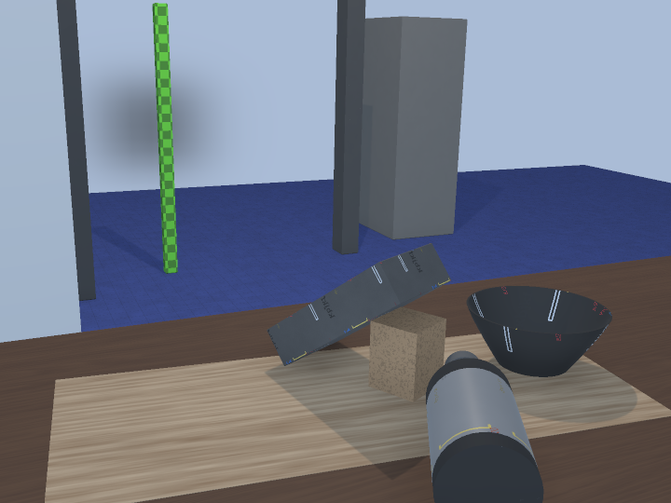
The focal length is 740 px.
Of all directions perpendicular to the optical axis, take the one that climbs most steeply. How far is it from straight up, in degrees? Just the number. 15
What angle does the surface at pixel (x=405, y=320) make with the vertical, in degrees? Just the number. 90
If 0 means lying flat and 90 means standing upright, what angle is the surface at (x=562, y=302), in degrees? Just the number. 62
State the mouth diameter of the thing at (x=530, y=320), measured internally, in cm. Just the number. 12.8
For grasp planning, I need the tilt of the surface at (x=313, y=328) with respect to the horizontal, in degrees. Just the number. 90
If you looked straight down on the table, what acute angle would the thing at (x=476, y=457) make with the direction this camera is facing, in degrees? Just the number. 4
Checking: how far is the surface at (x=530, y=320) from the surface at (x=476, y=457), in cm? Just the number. 33.6
